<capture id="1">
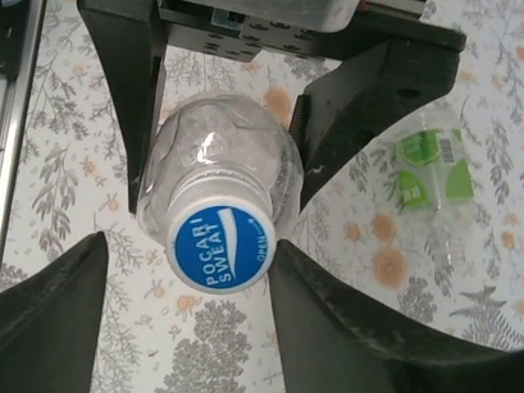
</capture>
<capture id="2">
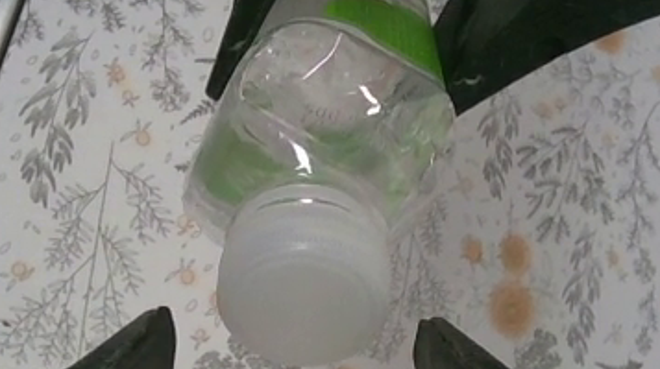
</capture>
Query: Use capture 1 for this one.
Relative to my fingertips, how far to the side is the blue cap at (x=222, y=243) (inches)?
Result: 0.4 inches to the right
